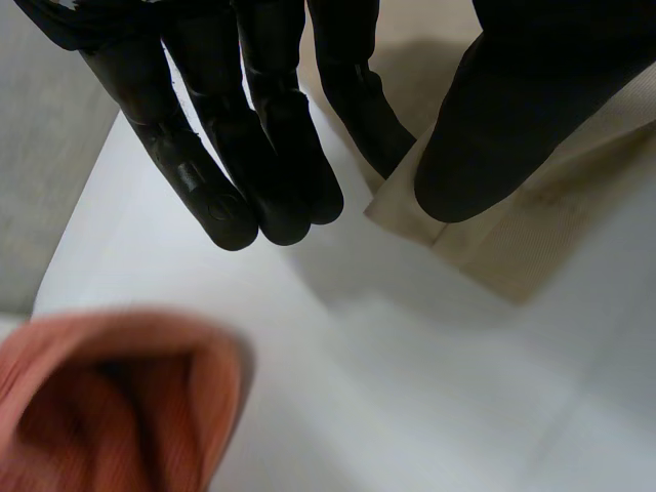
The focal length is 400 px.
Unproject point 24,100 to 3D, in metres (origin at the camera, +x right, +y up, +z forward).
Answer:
(-0.332, 0.162, 0.434)

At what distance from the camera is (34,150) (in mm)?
457

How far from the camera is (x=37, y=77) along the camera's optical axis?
1.419ft

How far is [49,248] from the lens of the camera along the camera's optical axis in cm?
50.4

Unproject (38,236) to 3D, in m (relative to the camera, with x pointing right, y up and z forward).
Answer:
(-0.359, 0.016, 0.493)

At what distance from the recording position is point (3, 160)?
443mm

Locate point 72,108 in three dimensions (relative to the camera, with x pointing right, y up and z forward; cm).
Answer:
(-29.8, 16.4, 46.3)

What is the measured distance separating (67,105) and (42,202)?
0.121m

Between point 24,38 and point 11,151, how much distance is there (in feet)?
0.392

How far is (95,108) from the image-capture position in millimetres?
477

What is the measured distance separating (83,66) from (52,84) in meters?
0.039

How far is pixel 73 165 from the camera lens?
0.487 meters

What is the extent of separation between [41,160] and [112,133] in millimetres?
83

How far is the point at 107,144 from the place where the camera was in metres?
0.487

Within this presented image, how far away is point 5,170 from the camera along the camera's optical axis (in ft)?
1.469

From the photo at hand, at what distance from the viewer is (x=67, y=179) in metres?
0.489
